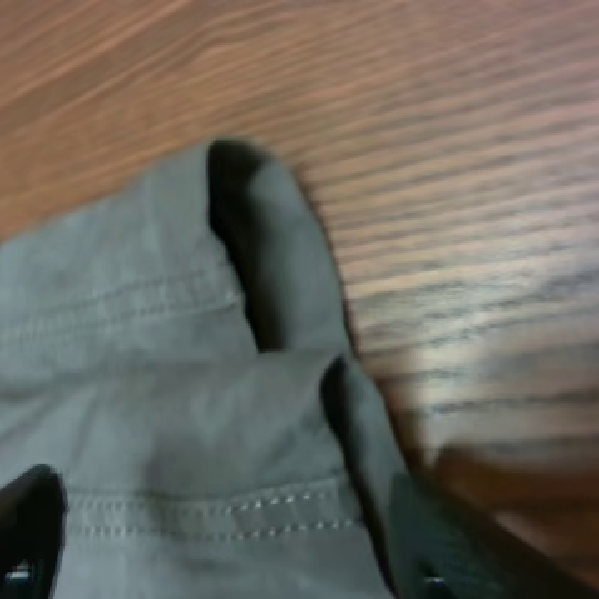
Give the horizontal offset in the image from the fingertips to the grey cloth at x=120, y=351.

Left by 3.1 cm.

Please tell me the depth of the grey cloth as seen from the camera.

15.8 cm.

